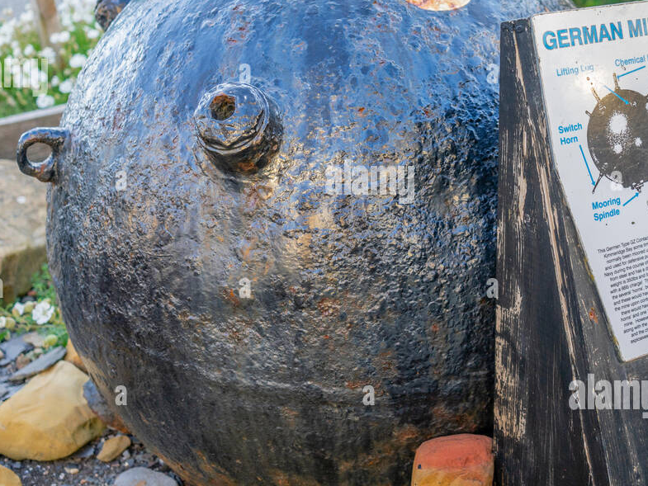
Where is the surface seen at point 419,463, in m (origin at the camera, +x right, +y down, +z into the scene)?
(0.22, 0.51, 2.03)

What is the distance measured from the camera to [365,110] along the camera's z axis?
1899mm

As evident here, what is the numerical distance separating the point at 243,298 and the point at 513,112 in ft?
2.32

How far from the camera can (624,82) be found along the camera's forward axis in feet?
6.00

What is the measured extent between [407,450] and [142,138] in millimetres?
958

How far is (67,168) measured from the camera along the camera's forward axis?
2250 mm

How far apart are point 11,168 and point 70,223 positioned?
199 centimetres

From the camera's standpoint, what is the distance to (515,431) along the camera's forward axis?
2.00 meters

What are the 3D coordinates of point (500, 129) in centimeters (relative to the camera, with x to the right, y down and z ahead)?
(38, -24, 187)

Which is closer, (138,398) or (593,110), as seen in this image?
(593,110)

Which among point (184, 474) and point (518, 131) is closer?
point (518, 131)

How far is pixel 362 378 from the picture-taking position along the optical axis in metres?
1.96

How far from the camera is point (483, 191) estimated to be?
6.42ft

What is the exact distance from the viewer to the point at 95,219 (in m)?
2.14

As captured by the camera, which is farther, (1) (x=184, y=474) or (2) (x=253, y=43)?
(1) (x=184, y=474)

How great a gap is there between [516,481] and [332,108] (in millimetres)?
965

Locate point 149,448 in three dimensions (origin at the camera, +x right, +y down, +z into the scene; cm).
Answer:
(-48, 57, 246)

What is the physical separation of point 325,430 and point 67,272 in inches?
31.1

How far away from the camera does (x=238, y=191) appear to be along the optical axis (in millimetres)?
1914

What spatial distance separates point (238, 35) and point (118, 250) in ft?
1.89

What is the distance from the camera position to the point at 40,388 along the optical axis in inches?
116
